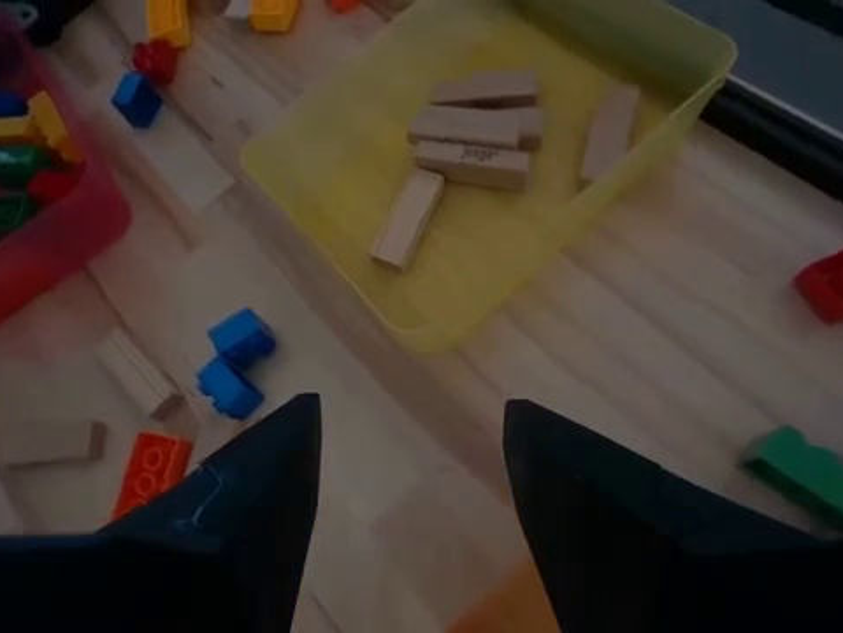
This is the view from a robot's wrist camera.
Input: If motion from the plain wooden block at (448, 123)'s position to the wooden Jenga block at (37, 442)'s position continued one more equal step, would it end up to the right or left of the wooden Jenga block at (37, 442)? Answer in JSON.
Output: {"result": "left"}
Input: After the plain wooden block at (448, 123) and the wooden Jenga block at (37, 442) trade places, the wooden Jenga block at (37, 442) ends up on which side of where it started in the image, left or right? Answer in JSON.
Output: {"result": "right"}
